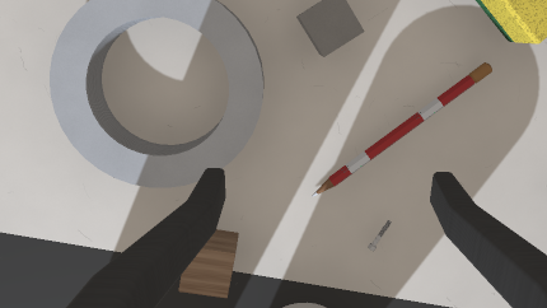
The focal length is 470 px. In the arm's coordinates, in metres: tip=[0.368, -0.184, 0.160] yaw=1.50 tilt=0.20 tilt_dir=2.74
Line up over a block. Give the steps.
Block: pixel (330, 23)
Spot straight below the gripper: (304, 118)
Error right in the picture ≈ 0.011 m
Error up in the picture ≈ 0.057 m
Picture right, in the arm's axes = (cos(yaw), sin(yaw)) = (cos(1.50), sin(1.50)) = (0.071, 0.997)
Picture up, in the arm's axes = (-sin(yaw), cos(yaw)) = (-0.997, 0.071)
Move = error right × picture right + error up × picture up = 0.011 × (0.071, 0.997) + 0.057 × (-0.997, 0.071) = (-0.056, 0.015) m
Target = tip + move = (0.368, -0.184) + (-0.056, 0.015) = (0.312, -0.169) m
Distance to move = √((-0.056)² + 0.015²) = 0.058 m
Lined up already (within 0.02 m)? 0.058 ≥ 0.02, so no
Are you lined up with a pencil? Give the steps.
Pencil: pixel (406, 127)
Spot straight below the gripper: (304, 118)
Error right in the picture ≈ 0.062 m
Error up in the picture ≈ -0.005 m
Picture right, in the arm's axes = (cos(yaw), sin(yaw)) = (cos(1.50), sin(1.50)) = (0.071, 0.997)
Picture up, in the arm's axes = (-sin(yaw), cos(yaw)) = (-0.997, 0.071)
Move = error right × picture right + error up × picture up = 0.062 × (0.071, 0.997) + (-0.005) × (-0.997, 0.071) = (0.009, 0.061) m
Target = tip + move = (0.368, -0.184) + (0.009, 0.061) = (0.377, -0.123) m
Distance to move = √(0.009² + 0.061²) = 0.062 m
Lined up (within 0.02 m)? 0.062 ≥ 0.02, so no
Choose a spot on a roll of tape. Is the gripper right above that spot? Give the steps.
Roll of tape: pixel (93, 110)
Spot straight below the gripper: (304, 118)
Error right in the picture ≈ -0.117 m
Error up in the picture ≈ 0.008 m
Picture right, in the arm's axes = (cos(yaw), sin(yaw)) = (cos(1.50), sin(1.50)) = (0.071, 0.997)
Picture up, in the arm's axes = (-sin(yaw), cos(yaw)) = (-0.997, 0.071)
Move = error right × picture right + error up × picture up = -0.117 × (0.071, 0.997) + 0.008 × (-0.997, 0.071) = (-0.016, -0.116) m
Target = tip + move = (0.368, -0.184) + (-0.016, -0.116) = (0.352, -0.300) m
Distance to move = √((-0.016)² + (-0.116)²) = 0.117 m
Lined up (within 0.02 m)? 0.117 ≥ 0.02, so no
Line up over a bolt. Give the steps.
Bolt: pixel (379, 235)
Spot straight below the gripper: (304, 118)
Error right in the picture ≈ 0.049 m
Error up in the picture ≈ -0.076 m
Picture right, in the arm's axes = (cos(yaw), sin(yaw)) = (cos(1.50), sin(1.50)) = (0.071, 0.997)
Picture up, in the arm's axes = (-sin(yaw), cos(yaw)) = (-0.997, 0.071)
Move = error right × picture right + error up × picture up = 0.049 × (0.071, 0.997) + (-0.076) × (-0.997, 0.071) = (0.079, 0.043) m
Target = tip + move = (0.368, -0.184) + (0.079, 0.043) = (0.447, -0.141) m
Distance to move = √(0.079² + 0.043²) = 0.090 m
Lined up already (within 0.02 m)? 0.090 ≥ 0.02, so no
